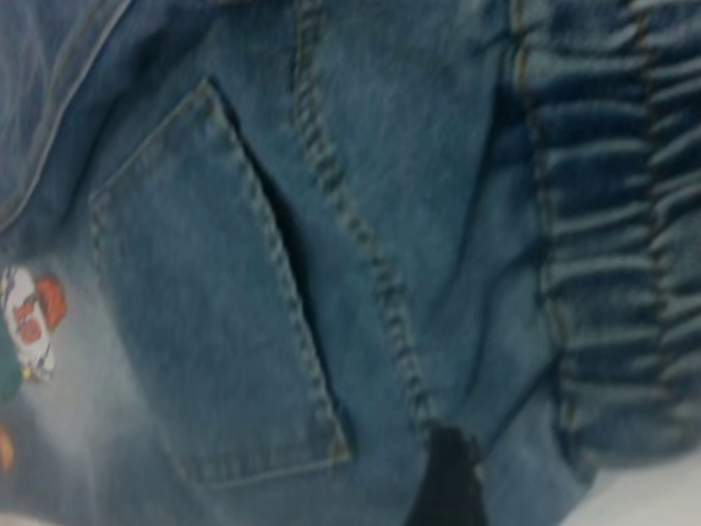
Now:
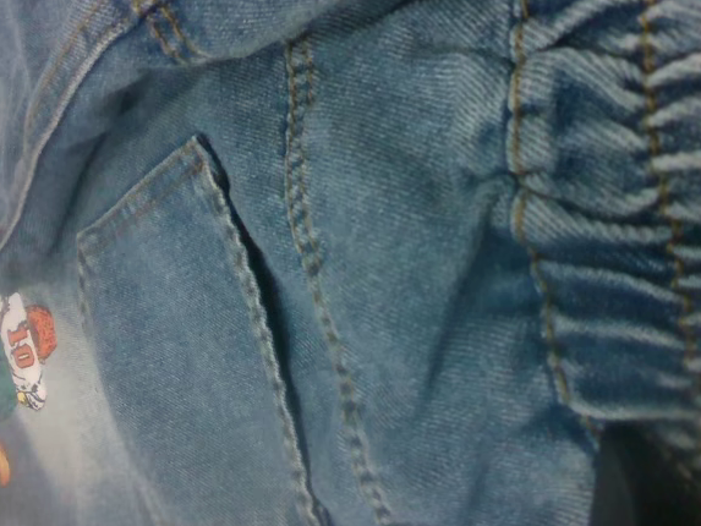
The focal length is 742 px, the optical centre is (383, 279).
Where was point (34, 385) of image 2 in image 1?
[41, 359]
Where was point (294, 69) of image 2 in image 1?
[303, 13]
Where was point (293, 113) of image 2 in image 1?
[301, 51]
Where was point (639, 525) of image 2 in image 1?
on the gripper
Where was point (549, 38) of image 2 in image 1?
out of view
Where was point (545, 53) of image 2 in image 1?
out of view
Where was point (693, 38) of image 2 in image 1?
out of view
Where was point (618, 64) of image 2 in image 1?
out of view
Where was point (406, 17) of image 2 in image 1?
out of view
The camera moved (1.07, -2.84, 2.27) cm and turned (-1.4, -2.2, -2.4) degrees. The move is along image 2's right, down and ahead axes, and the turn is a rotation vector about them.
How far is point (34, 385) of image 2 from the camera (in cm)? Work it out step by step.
In image 1: (41, 359)
Lens distortion: small
Corrected for the turn = (41, 359) rotated by (1.4, 2.2, 2.4) degrees = (73, 326)
Parallax in y = 326 - 385 = -59 px
Pixels from centre = 326 - 279 = 47 px
Depth = (focal length × move down - pixels from centre × move ahead) / parallax = (742 × (-2.84) - 47 × 2.27) / (-59) = (-2107.28 - 106.69) / (-59) = -2213.97 / (-59) = 37.5 cm
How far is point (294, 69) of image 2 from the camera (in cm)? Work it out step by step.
In image 1: (303, 13)
Lens distortion: small
Corrected for the turn = (303, 13) rotated by (1.4, 2.2, 2.4) degrees = (343, -9)
Parallax in y = -9 - 69 = -78 px
Pixels from centre = -9 - 279 = -288 px
Depth = (focal length × move down - pixels from centre × move ahead) / parallax = (742 × (-2.84) - (-288) × 2.27) / (-78) = (-2107.28 - (-653.76)) / (-78) = -1453.52 / (-78) = 18.6 cm
